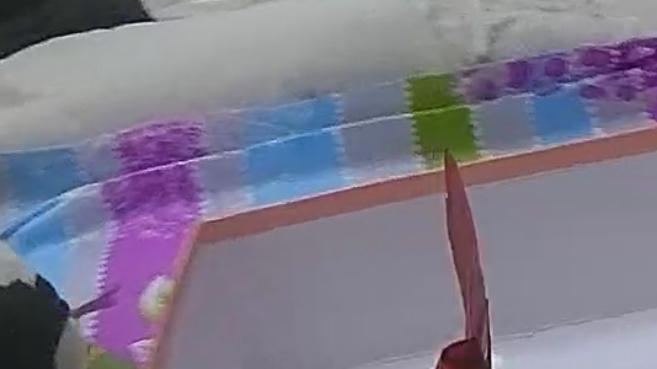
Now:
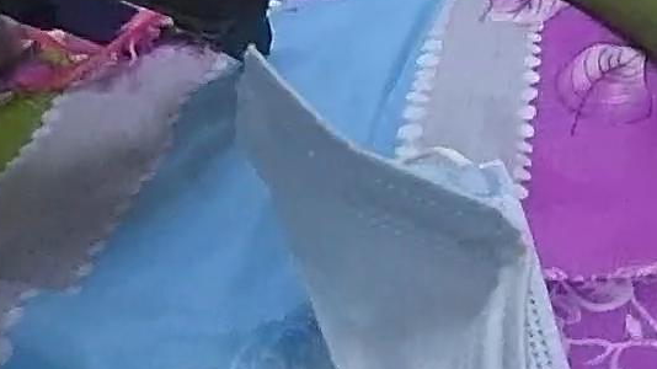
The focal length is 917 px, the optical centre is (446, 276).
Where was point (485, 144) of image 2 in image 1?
out of view
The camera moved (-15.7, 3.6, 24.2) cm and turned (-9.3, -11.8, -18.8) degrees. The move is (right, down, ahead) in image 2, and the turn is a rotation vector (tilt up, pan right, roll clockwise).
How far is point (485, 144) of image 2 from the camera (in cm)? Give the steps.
Same point in image 1: out of view, so can't triangulate
Depth by eye ≈ 28.4 cm
